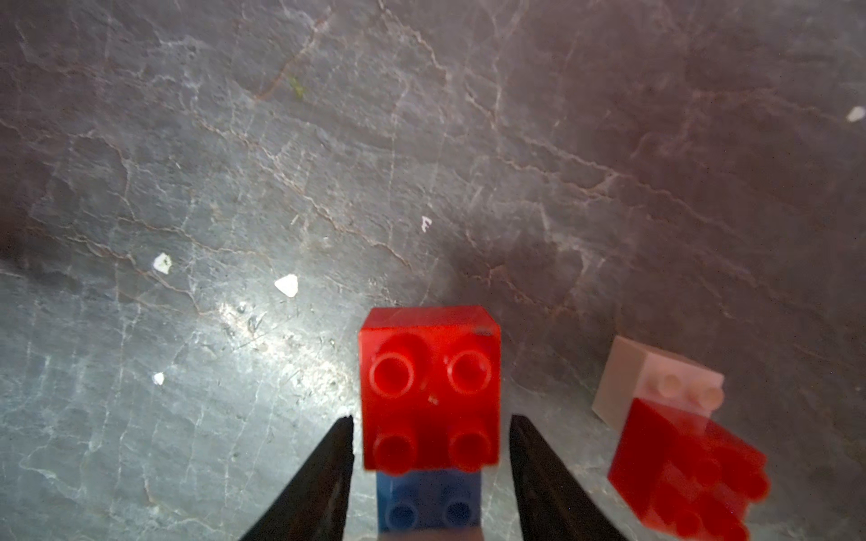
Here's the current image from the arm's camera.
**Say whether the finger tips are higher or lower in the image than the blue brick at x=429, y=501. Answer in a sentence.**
In the image, the finger tips appear higher than the blue brick at x=429, y=501.

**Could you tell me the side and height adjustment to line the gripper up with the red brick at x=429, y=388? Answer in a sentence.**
Shift it 0.0 centimeters left and 3.6 centimeters up.

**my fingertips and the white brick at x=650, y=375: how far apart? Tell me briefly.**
8.3 centimeters.

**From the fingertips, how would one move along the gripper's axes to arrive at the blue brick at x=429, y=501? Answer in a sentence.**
The blue brick at x=429, y=501 is 0.0 centimeters left, 0.9 centimeters down and 1.2 centimeters back.

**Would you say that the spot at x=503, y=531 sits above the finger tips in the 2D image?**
No.

